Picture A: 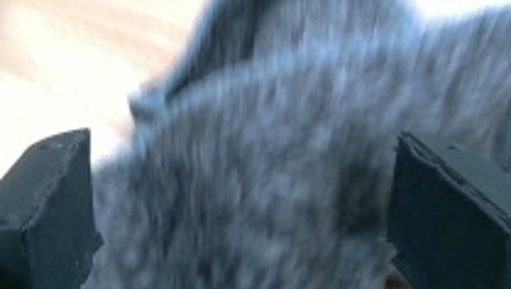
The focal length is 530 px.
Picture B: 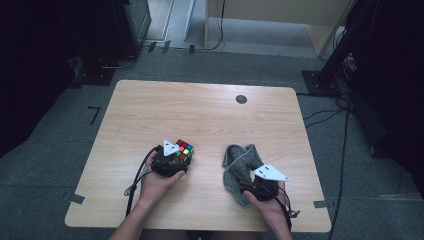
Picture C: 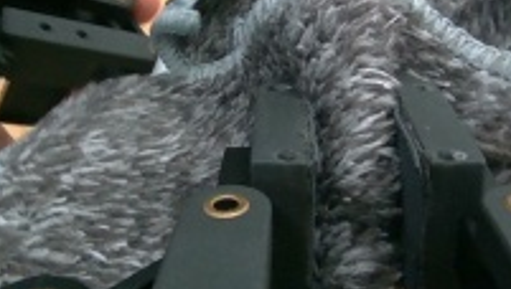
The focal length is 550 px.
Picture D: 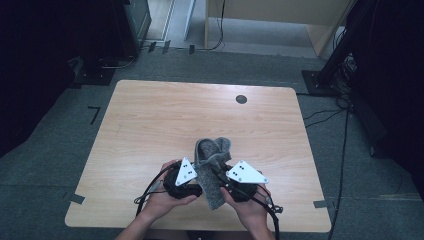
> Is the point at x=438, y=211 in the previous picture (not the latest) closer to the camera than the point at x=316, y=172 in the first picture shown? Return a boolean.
True
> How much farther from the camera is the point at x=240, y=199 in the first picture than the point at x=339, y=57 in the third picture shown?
5.0 cm.
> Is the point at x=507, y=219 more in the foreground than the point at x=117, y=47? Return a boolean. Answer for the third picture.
True
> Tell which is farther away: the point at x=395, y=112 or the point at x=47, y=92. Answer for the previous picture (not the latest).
The point at x=47, y=92.
